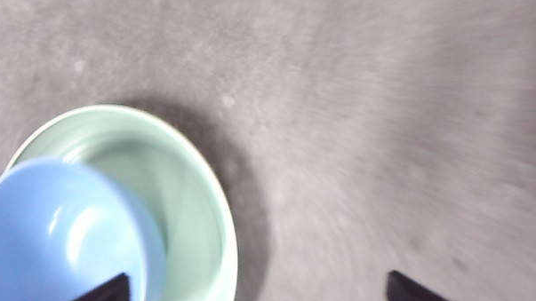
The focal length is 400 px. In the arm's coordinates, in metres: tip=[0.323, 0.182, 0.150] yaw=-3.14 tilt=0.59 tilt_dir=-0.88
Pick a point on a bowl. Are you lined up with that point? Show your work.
Bowl: at (57, 244)
Where the gripper would land: (340, 254)
Error right in the image ≈ -0.195 m
Error up in the image ≈ 0.000 m
Image right, in the arm's axes = (cos(yaw), sin(yaw)) = (cos(-3.14), sin(-3.14)) = (-1.000, -0.002)
Image up, in the arm's axes = (-sin(yaw), cos(yaw)) = (0.002, -1.000)
Move = error right * image right + error up * image up = -0.195 * (-1.000, -0.002) + 0.000 * (0.002, -1.000) = (0.195, 0.000) m
Goal = tip + move = (0.323, 0.182) + (0.195, 0.000) = (0.518, 0.182) m
Length of the move = sqrt(0.195^2 + 0.000^2) = 0.195 m
Lined up (within 0.02 m)? 0.195 >= 0.02, so no
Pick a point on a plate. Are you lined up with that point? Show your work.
Plate: at (194, 208)
Where the gripper would land: (340, 254)
Error right in the image ≈ -0.093 m
Error up in the image ≈ 0.027 m
Image right, in the arm's axes = (cos(yaw), sin(yaw)) = (cos(-3.14), sin(-3.14)) = (-1.000, -0.002)
Image up, in the arm's axes = (-sin(yaw), cos(yaw)) = (0.002, -1.000)
Move = error right * image right + error up * image up = -0.093 * (-1.000, -0.002) + 0.027 * (0.002, -1.000) = (0.093, -0.027) m
Goal = tip + move = (0.323, 0.182) + (0.093, -0.027) = (0.416, 0.155) m
Length of the move = sqrt(0.093^2 + (-0.027)^2) = 0.097 m
Lined up (within 0.02 m)? 0.097 >= 0.02, so no
